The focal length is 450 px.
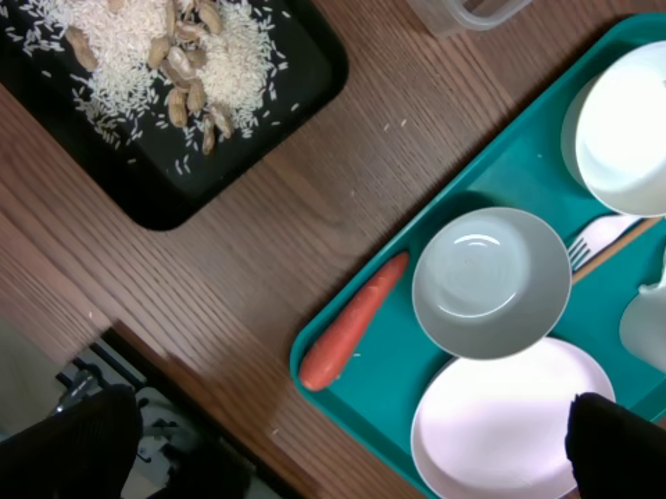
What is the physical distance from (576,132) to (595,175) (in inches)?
2.54

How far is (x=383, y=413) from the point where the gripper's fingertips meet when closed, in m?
0.34

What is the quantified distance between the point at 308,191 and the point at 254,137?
5.7 centimetres

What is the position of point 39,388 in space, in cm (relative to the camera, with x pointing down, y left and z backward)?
(31.2, 65.3, -102.9)

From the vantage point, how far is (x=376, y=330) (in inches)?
15.15

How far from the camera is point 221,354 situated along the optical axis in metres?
0.39

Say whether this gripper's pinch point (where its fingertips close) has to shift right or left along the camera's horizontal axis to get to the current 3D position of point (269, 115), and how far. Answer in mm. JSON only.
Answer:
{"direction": "left", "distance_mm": 50}

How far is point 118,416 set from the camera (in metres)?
0.09

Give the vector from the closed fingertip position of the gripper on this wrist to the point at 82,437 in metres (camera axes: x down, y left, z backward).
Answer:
(-0.002, 0.046, 0.018)

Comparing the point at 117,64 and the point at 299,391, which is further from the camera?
the point at 299,391

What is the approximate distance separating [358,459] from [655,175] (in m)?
0.35

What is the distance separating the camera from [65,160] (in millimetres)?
346

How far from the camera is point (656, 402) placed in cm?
40.2

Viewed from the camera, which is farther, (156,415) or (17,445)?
(156,415)

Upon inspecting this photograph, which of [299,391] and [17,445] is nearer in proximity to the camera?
[17,445]

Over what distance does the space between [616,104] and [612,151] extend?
36 millimetres

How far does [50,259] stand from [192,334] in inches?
4.89

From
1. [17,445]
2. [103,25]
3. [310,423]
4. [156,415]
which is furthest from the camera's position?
[310,423]

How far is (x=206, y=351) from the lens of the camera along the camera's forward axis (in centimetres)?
38.9

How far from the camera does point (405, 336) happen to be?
1.268 feet

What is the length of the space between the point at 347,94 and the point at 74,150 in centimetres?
20.5

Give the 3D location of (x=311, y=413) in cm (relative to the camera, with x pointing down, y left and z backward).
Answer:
(14.8, 1.9, -40.7)

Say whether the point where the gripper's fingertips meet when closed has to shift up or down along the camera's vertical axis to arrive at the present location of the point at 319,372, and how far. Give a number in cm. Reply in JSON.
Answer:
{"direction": "down", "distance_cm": 6.4}

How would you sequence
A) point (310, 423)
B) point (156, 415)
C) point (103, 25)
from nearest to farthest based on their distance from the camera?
1. point (103, 25)
2. point (156, 415)
3. point (310, 423)

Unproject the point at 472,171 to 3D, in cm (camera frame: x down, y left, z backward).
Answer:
(-6.0, -10.7, -34.1)

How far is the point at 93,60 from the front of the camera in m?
0.32

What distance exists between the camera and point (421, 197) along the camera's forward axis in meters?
0.36
